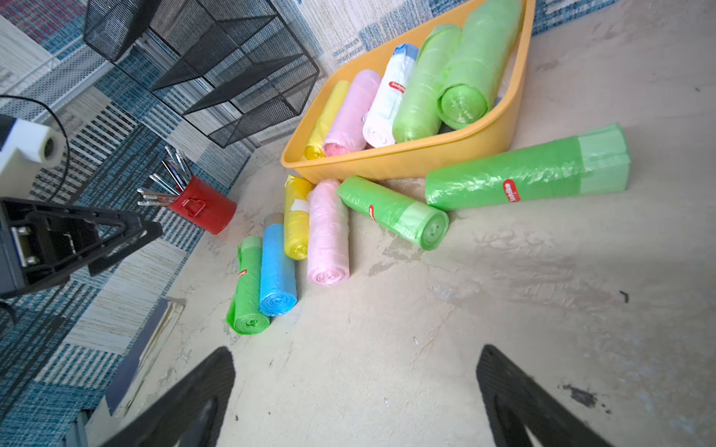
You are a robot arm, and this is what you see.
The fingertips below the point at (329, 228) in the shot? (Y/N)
Y
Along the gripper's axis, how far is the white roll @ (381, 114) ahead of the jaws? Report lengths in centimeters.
25.6
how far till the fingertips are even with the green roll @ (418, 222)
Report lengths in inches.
6.2
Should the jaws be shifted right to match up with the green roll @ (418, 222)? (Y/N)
Y
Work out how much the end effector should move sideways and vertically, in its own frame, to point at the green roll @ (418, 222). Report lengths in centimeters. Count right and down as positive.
6.2, 2.3
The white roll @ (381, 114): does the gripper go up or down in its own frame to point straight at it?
up
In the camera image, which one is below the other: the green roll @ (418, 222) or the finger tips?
the finger tips
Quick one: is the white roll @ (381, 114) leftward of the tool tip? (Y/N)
N
